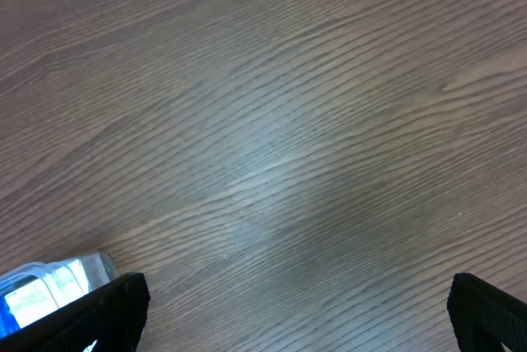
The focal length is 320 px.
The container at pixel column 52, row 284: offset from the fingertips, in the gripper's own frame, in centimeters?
24.1 to the left, then 15.7 down, then 16.5 forward

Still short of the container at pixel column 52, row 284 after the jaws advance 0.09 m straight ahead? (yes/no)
yes

